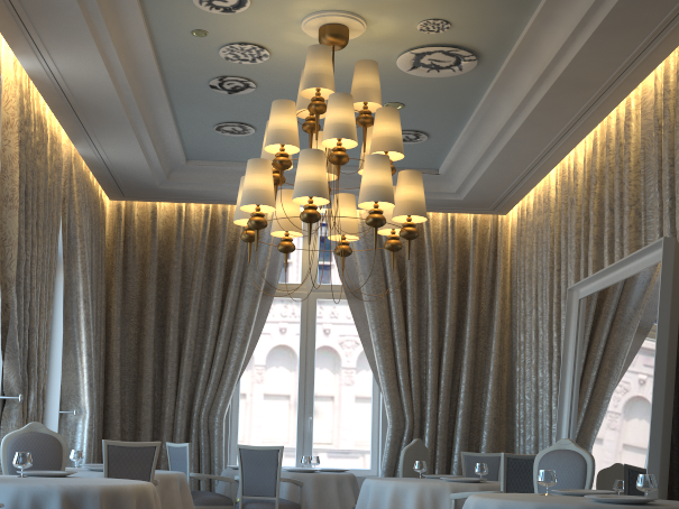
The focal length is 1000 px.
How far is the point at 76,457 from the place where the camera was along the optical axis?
30.2ft

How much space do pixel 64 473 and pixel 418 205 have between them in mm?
3132

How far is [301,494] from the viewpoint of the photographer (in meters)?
9.88

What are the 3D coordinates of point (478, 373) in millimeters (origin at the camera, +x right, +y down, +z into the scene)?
(1728, 1490, 12401)

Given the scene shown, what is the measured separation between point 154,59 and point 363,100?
1.97 metres

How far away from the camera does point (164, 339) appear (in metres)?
12.2

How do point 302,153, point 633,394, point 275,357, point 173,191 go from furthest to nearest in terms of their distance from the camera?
point 275,357 → point 173,191 → point 633,394 → point 302,153

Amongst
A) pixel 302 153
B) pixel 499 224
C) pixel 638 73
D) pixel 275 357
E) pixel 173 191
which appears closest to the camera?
pixel 302 153

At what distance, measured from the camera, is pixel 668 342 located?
270 inches

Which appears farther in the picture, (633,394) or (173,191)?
(173,191)

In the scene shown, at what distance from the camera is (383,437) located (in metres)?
12.2

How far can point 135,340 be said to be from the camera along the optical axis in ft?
40.0

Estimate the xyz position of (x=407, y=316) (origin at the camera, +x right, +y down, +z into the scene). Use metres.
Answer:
(0.84, 0.77, 12.25)

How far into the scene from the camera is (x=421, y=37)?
7959 mm

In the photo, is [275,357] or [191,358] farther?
[275,357]

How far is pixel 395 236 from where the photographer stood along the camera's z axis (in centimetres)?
771

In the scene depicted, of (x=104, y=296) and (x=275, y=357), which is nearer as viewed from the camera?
(x=104, y=296)

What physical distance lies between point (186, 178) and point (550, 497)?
665cm

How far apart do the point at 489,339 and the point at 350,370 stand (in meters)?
6.78

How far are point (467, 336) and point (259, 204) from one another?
5816 millimetres

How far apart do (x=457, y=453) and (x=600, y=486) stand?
13.7 feet

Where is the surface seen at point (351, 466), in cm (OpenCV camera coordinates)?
(23, 401, 1862)

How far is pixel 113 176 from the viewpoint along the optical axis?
36.7ft
